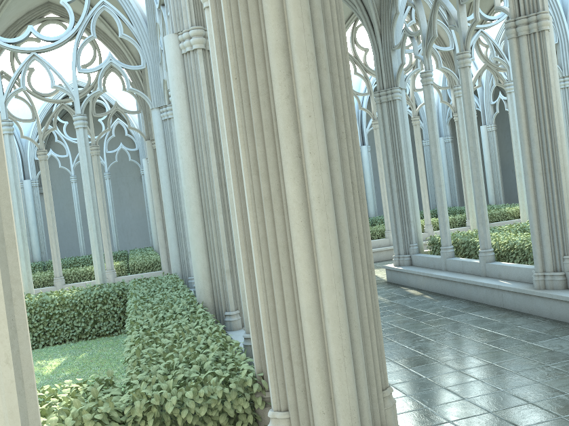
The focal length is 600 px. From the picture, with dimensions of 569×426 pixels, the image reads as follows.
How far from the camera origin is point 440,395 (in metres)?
5.60

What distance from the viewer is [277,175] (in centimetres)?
329

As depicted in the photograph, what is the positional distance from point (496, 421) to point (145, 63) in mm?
9105

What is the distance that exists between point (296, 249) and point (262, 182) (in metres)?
0.41

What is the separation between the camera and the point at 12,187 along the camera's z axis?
426 inches

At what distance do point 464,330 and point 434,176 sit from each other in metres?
3.96

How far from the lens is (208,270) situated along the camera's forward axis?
702 cm

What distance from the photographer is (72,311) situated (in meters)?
10.1

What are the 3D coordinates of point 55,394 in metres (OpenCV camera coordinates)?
(-1.54, 1.22, 4.05)

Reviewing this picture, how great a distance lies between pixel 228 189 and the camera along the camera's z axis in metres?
5.53

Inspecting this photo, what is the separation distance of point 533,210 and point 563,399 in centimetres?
366

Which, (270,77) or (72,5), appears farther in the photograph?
(72,5)

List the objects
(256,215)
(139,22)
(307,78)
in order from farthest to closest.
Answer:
(139,22)
(256,215)
(307,78)

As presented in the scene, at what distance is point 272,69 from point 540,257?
6293 millimetres

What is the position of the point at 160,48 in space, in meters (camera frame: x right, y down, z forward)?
(-2.20, -2.92, 10.70)

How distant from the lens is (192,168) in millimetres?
6994

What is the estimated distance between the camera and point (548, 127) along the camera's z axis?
8.04 m

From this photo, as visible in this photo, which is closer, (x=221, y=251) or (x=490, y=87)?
(x=221, y=251)

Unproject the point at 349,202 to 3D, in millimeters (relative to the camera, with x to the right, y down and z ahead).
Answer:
(367, -61, 3388)

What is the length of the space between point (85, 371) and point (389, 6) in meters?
9.01

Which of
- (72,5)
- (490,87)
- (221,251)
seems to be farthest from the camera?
(490,87)

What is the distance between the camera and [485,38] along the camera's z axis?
1328 cm

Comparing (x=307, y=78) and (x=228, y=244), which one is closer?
(x=307, y=78)
